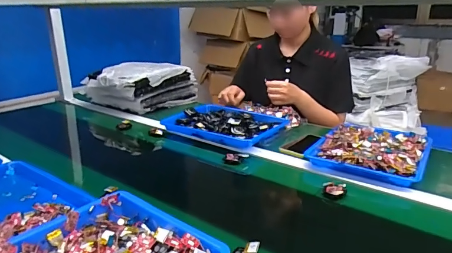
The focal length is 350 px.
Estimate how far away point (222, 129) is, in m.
1.046
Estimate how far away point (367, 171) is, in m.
0.836
